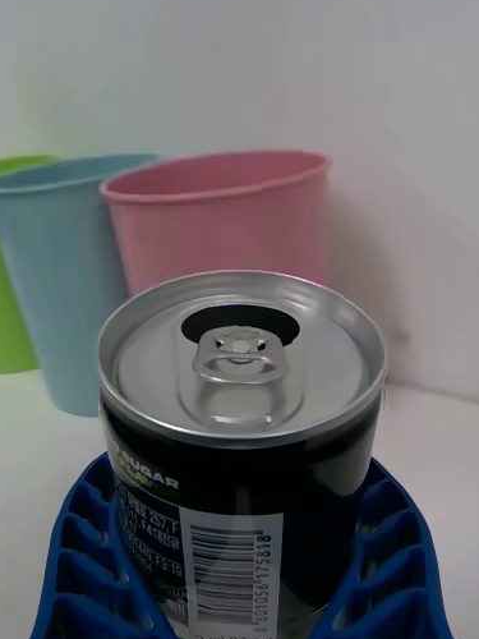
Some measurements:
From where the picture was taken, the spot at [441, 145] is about 14.3 in away.
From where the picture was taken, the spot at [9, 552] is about 13.7 in away.
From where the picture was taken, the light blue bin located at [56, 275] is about 16.2 in away.
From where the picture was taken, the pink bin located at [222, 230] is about 11.6 in away.
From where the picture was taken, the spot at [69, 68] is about 21.0 in away.
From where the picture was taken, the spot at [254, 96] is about 16.8 in away.
